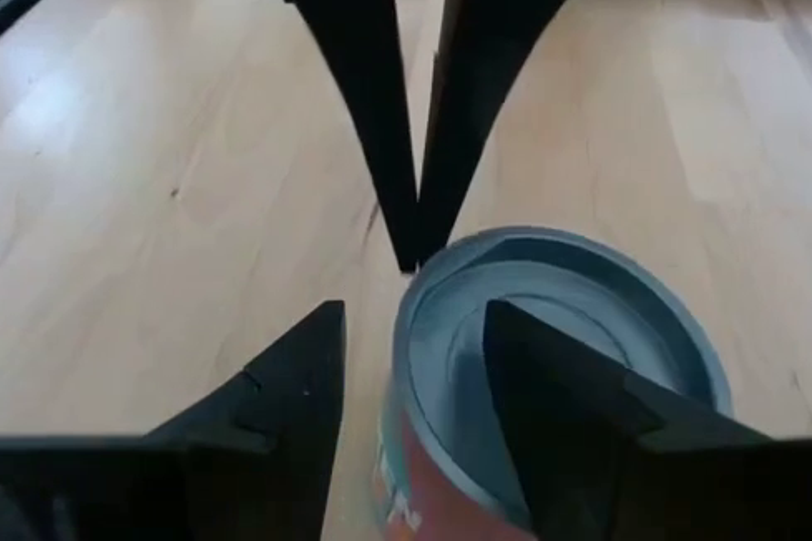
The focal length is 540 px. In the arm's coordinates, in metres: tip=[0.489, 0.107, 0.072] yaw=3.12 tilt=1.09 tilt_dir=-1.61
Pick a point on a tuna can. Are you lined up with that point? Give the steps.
Tuna can: pixel (447, 493)
Where the gripper would land, going straight down: (421, 336)
Gap right in the image ≈ 0.004 m
Gap up in the image ≈ -0.031 m
Image right, in the arm's axes = (cos(yaw), sin(yaw)) = (cos(3.12), sin(3.12)) = (-1.000, 0.022)
Image up, in the arm's axes = (-sin(yaw), cos(yaw)) = (-0.022, -1.000)
Move = gap right × image right + gap up × image up = 0.004 × (-1.000, 0.022) + (-0.031) × (-0.022, -1.000) = (-0.003, 0.031) m
Target = tip + move = (0.489, 0.107) + (-0.003, 0.031) = (0.486, 0.138) m
Length of the move = √((-0.003)² + 0.031²) = 0.031 m
Lined up (within 0.02 m)? 0.031 ≥ 0.02, so no
